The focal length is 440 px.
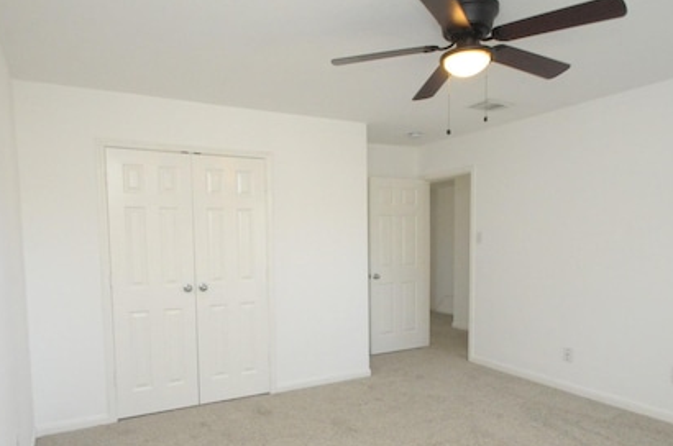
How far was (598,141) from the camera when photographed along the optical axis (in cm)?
379

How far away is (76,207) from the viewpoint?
315cm

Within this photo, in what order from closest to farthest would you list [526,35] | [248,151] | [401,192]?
[526,35]
[248,151]
[401,192]

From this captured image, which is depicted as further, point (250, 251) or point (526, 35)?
point (250, 251)

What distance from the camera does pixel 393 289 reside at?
5.26m

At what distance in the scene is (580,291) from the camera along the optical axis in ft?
12.7

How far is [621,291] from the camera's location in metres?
3.59

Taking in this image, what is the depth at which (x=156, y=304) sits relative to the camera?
3406 millimetres

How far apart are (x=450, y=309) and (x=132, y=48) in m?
6.25

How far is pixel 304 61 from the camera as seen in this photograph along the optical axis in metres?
2.85

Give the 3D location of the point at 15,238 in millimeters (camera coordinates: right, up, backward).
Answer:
(-1933, -102, -2602)

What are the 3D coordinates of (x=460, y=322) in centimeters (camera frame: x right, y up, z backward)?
(184, -151, -660)

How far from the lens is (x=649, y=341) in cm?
339

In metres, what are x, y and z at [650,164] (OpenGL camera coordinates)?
(2.34, 0.41, -3.46)

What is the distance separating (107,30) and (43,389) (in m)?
2.42

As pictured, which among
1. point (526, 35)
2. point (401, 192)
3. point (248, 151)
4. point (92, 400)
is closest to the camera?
point (526, 35)

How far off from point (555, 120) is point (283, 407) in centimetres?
343

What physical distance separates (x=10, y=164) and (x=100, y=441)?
6.20 feet

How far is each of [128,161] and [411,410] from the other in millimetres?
2917

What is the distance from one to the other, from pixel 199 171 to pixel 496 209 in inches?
115

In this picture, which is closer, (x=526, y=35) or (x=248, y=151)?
(x=526, y=35)

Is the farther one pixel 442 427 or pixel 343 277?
pixel 343 277

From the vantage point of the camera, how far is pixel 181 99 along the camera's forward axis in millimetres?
3510
